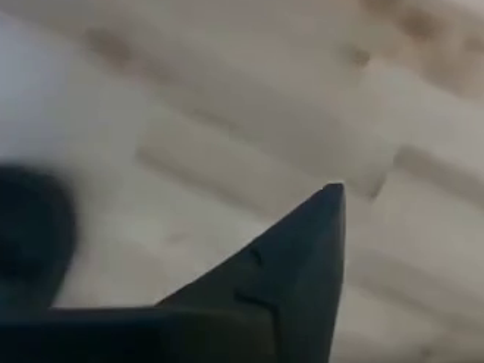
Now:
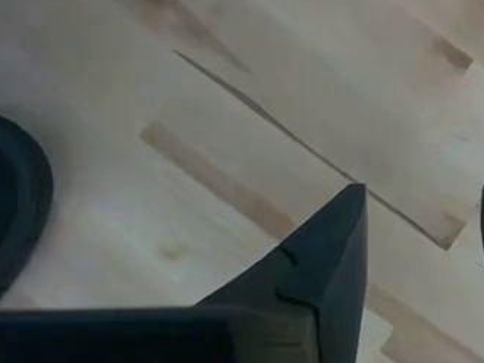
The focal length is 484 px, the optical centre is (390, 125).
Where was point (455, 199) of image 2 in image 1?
[377, 163]
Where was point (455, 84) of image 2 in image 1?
[360, 77]
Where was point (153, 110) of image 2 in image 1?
[136, 140]
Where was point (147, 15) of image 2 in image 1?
[115, 68]
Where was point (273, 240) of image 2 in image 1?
[253, 217]
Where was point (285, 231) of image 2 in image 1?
[254, 209]
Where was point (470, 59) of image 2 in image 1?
[367, 56]
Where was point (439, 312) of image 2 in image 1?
[377, 244]
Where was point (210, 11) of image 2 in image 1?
[163, 56]
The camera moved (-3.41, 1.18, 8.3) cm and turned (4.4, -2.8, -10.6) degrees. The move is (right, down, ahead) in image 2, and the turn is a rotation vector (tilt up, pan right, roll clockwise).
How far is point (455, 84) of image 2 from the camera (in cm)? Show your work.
In image 1: (360, 77)
Lens distortion: small
With the camera's turn undone = (360, 77) rotated by (-4.4, 2.8, 10.6) degrees = (390, 112)
Shift in x = 390 - 455 = -65 px
Pixels from centre = 390 - 390 = 0 px
Depth = (focal length * move right - pixels from centre * move ahead) / shift = (484 * (-3.41) - 0 * 8.3) / (-65) = (-1650.44 - 0) / (-65) = -1650.44 / (-65) = 25.4 cm
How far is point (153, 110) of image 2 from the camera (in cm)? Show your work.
In image 1: (136, 140)
Lens distortion: small
With the camera's turn undone = (136, 140) rotated by (-4.4, 2.8, 10.6) degrees = (163, 132)
Shift in y = 132 - 110 = 22 px
Pixels from centre = 132 - 125 = 7 px
Depth = (focal length * move down - pixels from centre * move ahead) / shift = (484 * 1.18 - 7 * 8.3) / 22 = (571.12 - 58.1) / 22 = 513.02 / 22 = 23.3 cm
